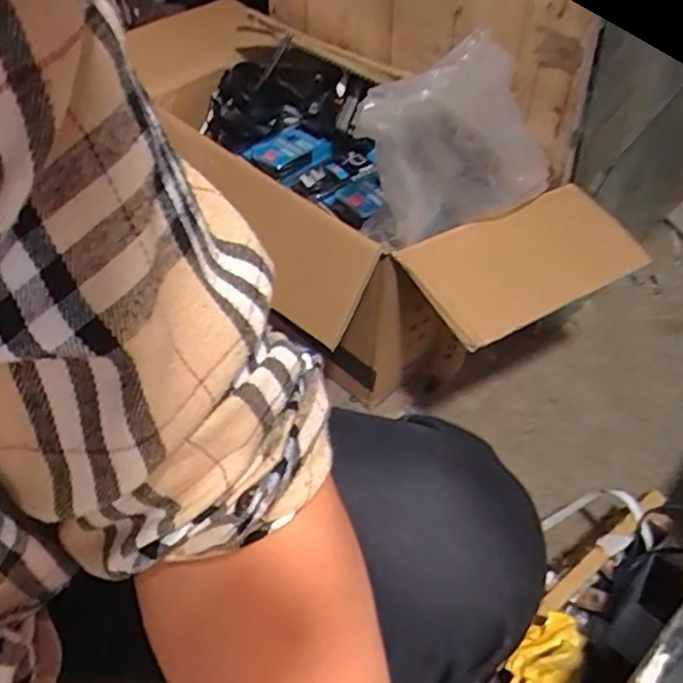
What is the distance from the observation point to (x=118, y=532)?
21.9 cm

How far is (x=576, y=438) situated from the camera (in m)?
0.83

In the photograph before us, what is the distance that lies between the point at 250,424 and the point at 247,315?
3.7cm

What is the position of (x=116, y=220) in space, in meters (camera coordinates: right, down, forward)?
(-0.058, -0.031, 0.157)

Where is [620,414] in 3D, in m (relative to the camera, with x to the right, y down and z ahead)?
(0.419, 0.109, 0.916)

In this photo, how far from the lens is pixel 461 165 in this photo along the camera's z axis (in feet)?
2.04

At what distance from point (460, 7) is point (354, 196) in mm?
232

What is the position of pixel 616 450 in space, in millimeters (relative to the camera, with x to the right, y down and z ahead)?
(369, 147, 820)

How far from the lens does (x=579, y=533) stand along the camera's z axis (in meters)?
0.77

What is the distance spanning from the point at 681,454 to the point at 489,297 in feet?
1.49

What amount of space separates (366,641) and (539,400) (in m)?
0.72

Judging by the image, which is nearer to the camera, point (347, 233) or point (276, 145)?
point (347, 233)

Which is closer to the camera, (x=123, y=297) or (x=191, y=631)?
(x=123, y=297)

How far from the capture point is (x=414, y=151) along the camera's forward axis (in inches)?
22.44

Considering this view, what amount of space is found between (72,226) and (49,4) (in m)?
0.05

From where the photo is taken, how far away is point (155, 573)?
0.769ft

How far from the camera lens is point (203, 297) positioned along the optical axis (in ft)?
0.61

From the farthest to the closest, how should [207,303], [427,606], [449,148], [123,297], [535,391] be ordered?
[535,391], [449,148], [427,606], [207,303], [123,297]

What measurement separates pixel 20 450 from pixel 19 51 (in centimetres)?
10.9

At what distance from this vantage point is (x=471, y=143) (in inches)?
23.13

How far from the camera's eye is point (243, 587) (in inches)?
8.55

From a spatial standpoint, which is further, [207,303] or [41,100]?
[207,303]

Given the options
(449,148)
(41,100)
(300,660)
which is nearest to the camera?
(41,100)
